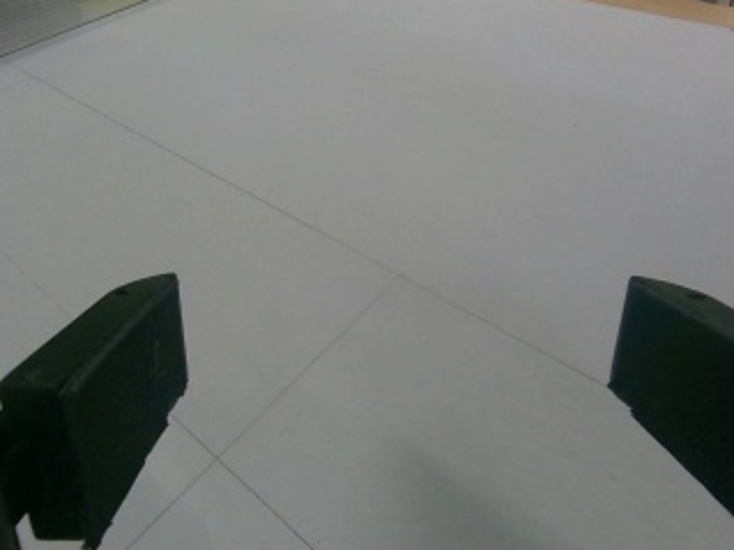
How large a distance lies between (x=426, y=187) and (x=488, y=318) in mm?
78

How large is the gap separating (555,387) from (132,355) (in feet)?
0.43

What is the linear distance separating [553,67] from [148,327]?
29.9 centimetres

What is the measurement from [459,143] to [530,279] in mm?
93

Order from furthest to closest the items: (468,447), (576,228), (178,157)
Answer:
(178,157)
(576,228)
(468,447)

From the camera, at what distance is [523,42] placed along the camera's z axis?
1.076 ft

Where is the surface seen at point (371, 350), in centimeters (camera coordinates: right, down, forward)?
(0.2, 2.6, 17.5)

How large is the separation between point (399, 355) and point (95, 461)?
11.8 centimetres

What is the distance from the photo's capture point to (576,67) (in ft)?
0.99

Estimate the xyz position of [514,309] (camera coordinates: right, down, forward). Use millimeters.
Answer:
(54, 13, 184)

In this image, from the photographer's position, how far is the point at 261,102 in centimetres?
29.3

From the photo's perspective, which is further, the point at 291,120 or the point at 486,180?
the point at 291,120

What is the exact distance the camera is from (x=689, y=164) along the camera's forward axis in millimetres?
236

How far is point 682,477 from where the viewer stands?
0.466ft

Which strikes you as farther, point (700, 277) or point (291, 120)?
point (291, 120)

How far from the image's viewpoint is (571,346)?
17.3 centimetres

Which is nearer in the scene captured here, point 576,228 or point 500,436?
point 500,436

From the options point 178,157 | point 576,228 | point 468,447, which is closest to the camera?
point 468,447

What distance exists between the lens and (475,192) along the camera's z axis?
23.0 centimetres

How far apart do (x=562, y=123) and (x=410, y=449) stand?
19.6cm

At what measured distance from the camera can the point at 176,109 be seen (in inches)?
11.49

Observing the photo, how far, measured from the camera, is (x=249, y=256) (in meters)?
0.21

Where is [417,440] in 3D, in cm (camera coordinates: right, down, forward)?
(1.5, 5.0, 15.2)
